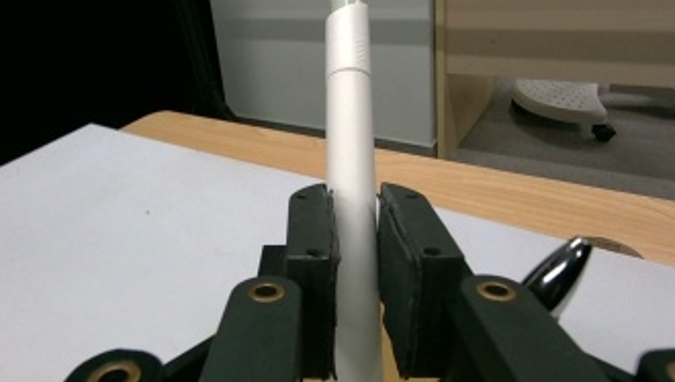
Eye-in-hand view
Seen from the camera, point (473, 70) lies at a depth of 1.38 m.
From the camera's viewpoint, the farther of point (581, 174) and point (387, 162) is point (581, 174).
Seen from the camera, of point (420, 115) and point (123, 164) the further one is point (420, 115).
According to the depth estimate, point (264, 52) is 1.69 m from the camera.
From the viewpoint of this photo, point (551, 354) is 0.06 m away.
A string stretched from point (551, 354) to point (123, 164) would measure 0.45 m.
